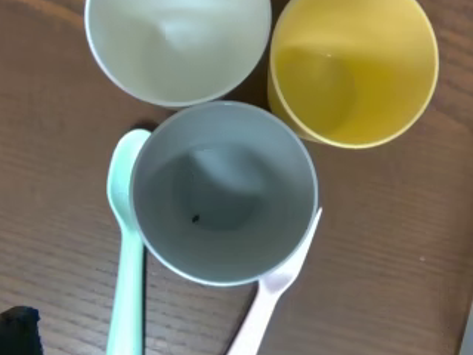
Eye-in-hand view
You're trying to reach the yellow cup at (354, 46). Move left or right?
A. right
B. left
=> A
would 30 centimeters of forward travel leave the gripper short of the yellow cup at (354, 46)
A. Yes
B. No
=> B
